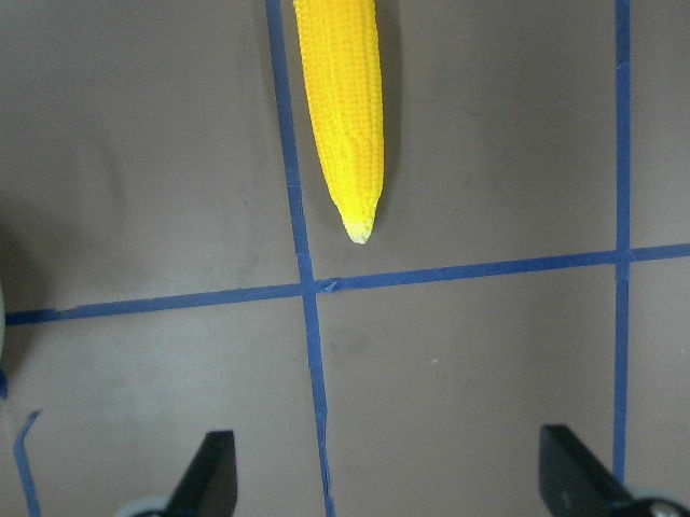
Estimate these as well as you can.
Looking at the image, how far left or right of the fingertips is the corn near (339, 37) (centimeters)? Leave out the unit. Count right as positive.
-1.8
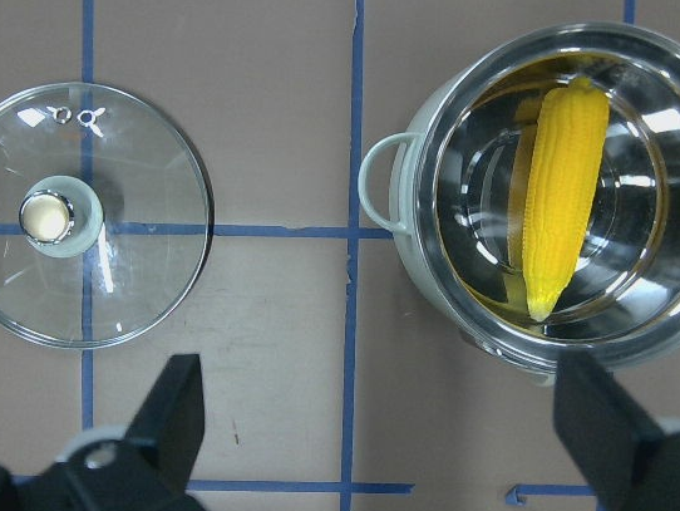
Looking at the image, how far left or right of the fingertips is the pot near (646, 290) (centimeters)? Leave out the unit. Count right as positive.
+21.6
